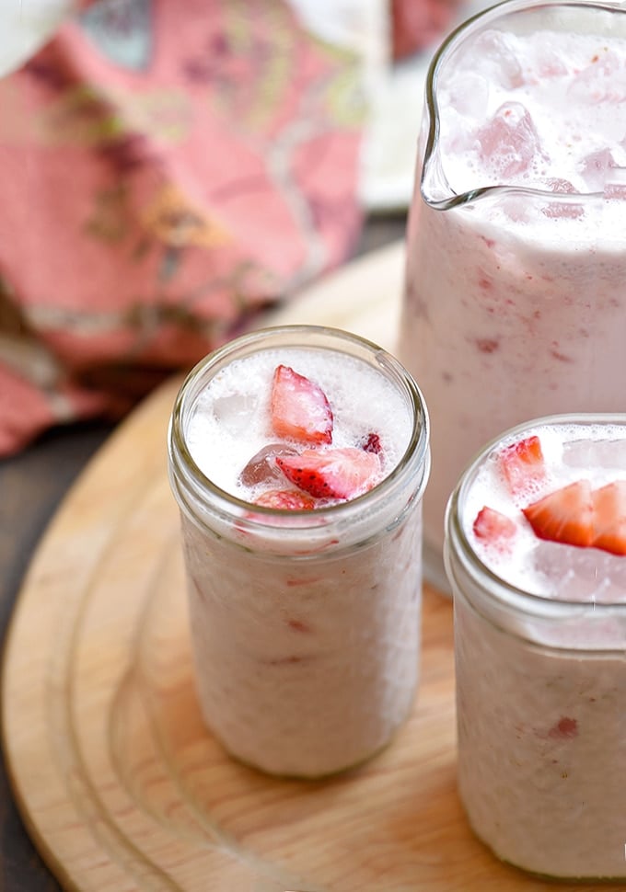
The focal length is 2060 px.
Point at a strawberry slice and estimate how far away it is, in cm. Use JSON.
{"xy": [331, 471], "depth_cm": 55.1}
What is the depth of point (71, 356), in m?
0.756
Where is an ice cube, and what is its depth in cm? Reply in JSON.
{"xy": [510, 141], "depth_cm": 58.2}
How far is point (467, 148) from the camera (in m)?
0.587
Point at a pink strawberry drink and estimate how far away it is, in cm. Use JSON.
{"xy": [302, 543], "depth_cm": 54.5}
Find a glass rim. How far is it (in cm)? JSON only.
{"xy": [291, 341], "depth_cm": 59.6}
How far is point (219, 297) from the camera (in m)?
0.750
